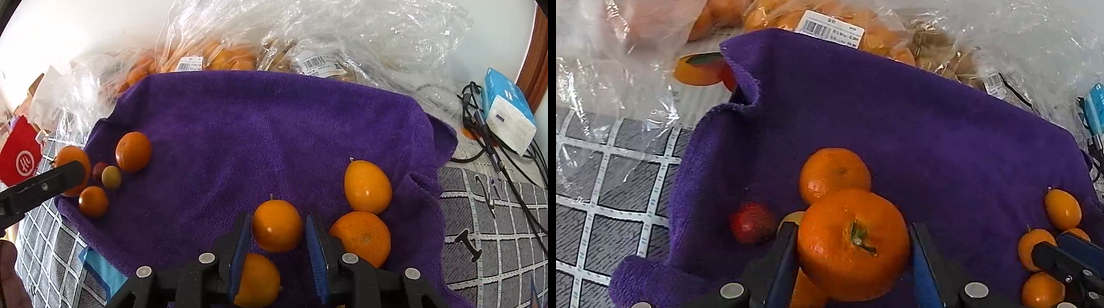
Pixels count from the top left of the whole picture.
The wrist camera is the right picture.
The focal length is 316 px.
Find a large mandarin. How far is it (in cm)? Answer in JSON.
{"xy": [854, 249], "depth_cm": 10.0}
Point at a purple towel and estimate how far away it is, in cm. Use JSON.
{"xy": [935, 143], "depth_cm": 25.0}
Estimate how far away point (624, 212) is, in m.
0.141
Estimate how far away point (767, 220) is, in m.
0.153
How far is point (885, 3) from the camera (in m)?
0.289
